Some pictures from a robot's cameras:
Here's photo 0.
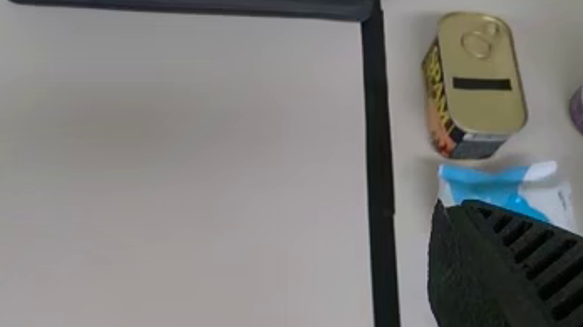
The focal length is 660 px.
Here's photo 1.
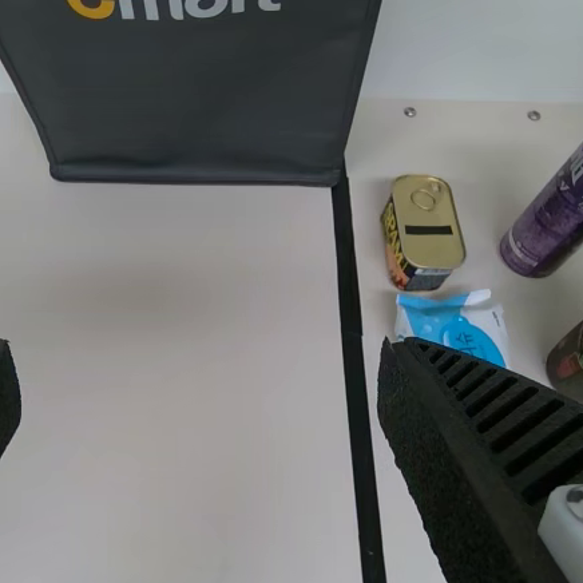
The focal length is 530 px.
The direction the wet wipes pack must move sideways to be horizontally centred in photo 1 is left.
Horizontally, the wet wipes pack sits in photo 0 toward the right.
